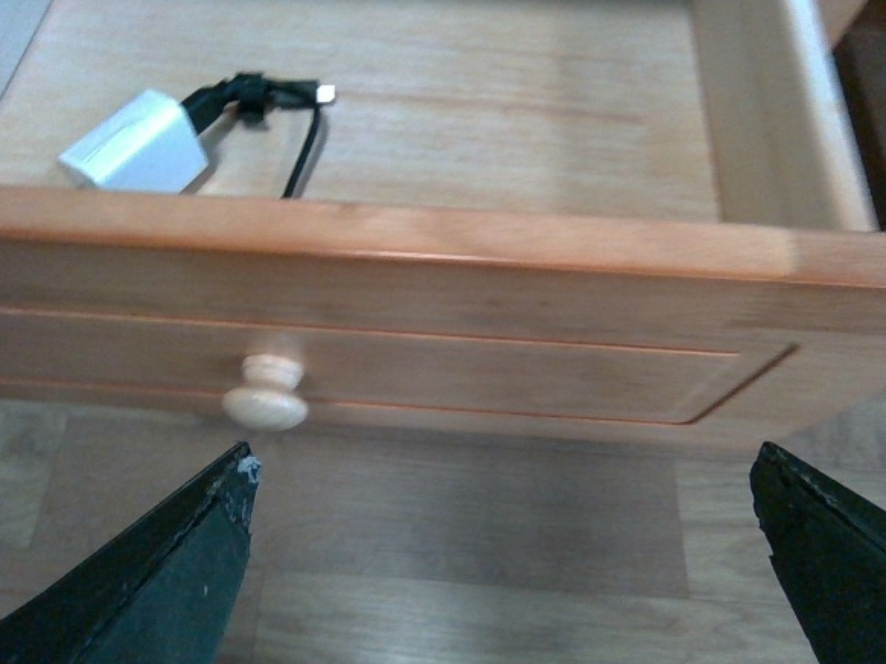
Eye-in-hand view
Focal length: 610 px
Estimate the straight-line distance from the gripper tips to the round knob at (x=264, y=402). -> 10.2 cm
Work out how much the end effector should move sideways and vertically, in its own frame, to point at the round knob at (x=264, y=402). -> 6.2 cm to the left and 4.2 cm down
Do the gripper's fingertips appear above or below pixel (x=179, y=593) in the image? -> above
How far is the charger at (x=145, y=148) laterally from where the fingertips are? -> 12.6 cm to the left
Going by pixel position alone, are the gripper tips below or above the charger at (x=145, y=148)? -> below
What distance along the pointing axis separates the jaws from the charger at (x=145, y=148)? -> 16.3 cm
